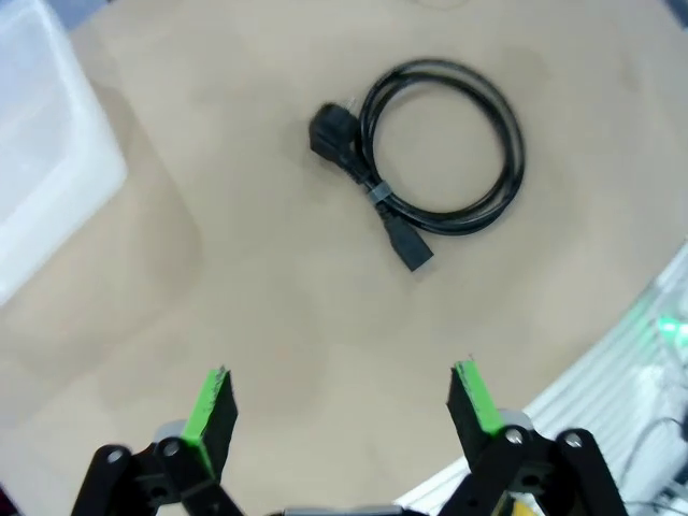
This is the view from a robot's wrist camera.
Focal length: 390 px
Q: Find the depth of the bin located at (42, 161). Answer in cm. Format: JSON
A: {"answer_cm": 28.2}
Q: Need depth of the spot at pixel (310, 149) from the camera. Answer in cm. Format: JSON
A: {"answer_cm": 31.7}
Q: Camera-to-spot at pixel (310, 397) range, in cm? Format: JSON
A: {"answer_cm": 31.4}
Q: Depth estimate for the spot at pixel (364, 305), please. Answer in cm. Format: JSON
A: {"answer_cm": 31.9}
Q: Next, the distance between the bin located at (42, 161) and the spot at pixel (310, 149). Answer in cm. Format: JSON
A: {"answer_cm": 26.1}
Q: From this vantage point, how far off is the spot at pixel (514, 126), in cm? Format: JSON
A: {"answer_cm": 33.2}
